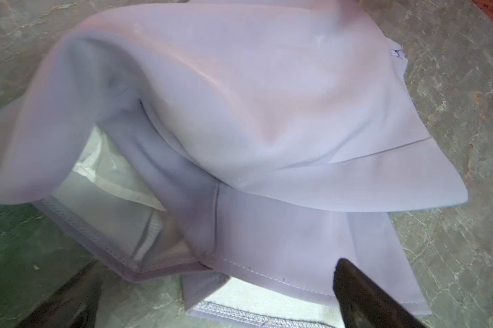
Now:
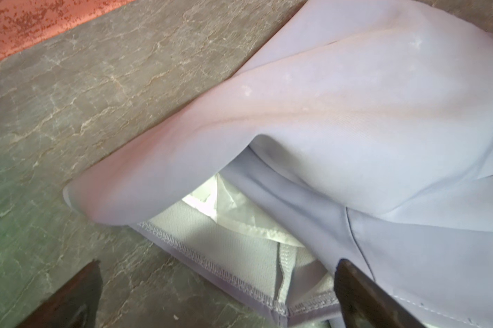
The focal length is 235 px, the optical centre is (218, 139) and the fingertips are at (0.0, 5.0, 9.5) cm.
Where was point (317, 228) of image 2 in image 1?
[185, 198]
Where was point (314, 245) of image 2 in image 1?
[178, 213]
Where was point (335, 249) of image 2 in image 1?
[194, 217]
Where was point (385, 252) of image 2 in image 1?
[237, 221]
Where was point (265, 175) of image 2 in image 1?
[149, 142]
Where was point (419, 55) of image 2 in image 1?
[317, 45]
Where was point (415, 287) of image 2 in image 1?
[251, 252]
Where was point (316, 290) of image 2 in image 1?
[170, 251]
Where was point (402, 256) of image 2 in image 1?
[253, 227]
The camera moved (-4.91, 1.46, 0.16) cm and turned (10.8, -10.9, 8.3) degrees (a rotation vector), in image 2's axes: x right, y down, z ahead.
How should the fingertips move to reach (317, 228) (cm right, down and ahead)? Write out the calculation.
Match in image 1: (185, 198)
Lens distortion: small
Without the rotation = (185, 198) rotated by (-10.8, 10.9, -8.3) degrees = (242, 249)
Parallax in x = 242 - 317 = -75 px
Pixels from centre = 242 - 218 = 24 px
Depth = (focal length * move right - pixels from centre * move ahead) / parallax = (235 * (-4.91) - 24 * 0.16) / (-75) = (-1153.85 - 3.84) / (-75) = -1157.69 / (-75) = 15.4 cm
Right of the camera: about 6.5 cm
Down from the camera: about 5.4 cm
From the fingertips = (right, down, depth) - fingertips = (6.5, 5.4, 15.4) - (0.0, 5.0, 9.5) = (6.5, 0.4, 5.9) cm
Would closing now pinch that exact spot? no
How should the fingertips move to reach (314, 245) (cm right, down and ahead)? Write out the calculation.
Match in image 1: (178, 213)
Lens distortion: small
Without the rotation = (178, 213) rotated by (-10.8, 10.9, -8.3) degrees = (237, 267)
Parallax in x = 237 - 314 = -77 px
Pixels from centre = 237 - 218 = 19 px
Depth = (focal length * move right - pixels from centre * move ahead) / parallax = (235 * (-4.91) - 19 * 0.16) / (-77) = (-1153.85 - 3.04) / (-77) = -1156.89 / (-77) = 15.0 cm
Right of the camera: about 6.1 cm
Down from the camera: about 6.3 cm
From the fingertips = (right, down, depth) - fingertips = (6.1, 6.3, 15.0) - (0.0, 5.0, 9.5) = (6.1, 1.3, 5.5) cm
Would closing now pinch that exact spot? no
